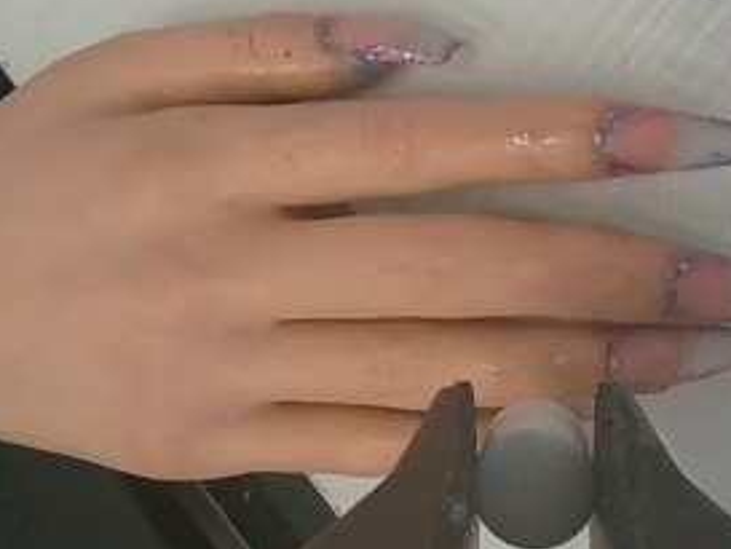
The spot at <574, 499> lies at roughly 4.8 in from the camera.
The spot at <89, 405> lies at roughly 8.1 in from the camera.
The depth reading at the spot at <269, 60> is 7.8 in.
